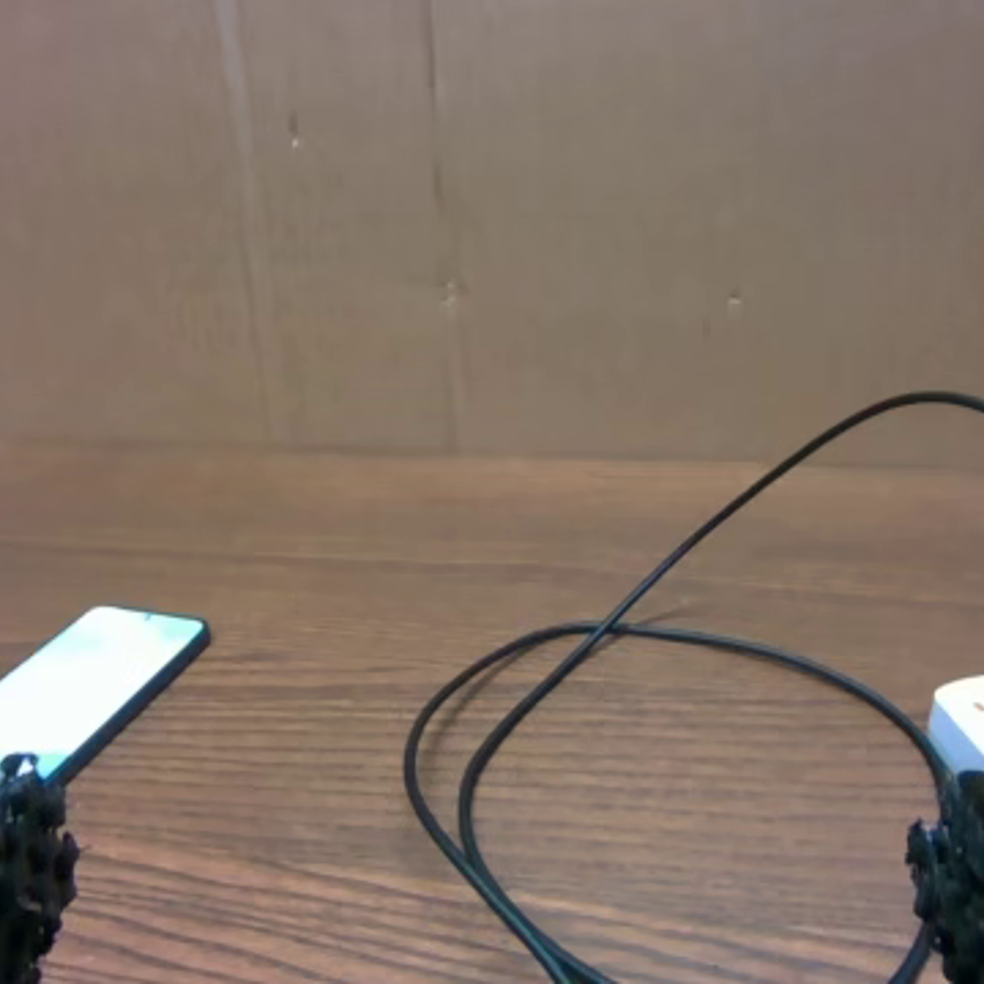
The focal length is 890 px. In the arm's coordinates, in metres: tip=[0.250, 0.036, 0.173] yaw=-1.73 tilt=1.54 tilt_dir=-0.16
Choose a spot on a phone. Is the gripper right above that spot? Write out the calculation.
Phone: pixel (53, 712)
Going straight down, the gripper lands: below the picture
Offset right in the picture ~ -0.214 m
Offset up in the picture ~ 0.239 m
Picture right, in the arm's axes = (cos(yaw), sin(yaw)) = (cos(-1.73), sin(-1.73)) = (-0.159, -0.987)
Picture up, in the arm's axes = (-sin(yaw), cos(yaw)) = (0.987, -0.159)
Move = offset right * picture right + offset up * picture up = -0.214 * (-0.159, -0.987) + 0.239 * (0.987, -0.159) = (0.270, 0.173) m
New position = tip + move = (0.250, 0.036) + (0.270, 0.173) = (0.520, 0.209) m
Length of the move = sqrt(0.270**2 + 0.173**2) = 0.321 m
Lined up (within 0.02 m)? 0.321 >= 0.02, so no
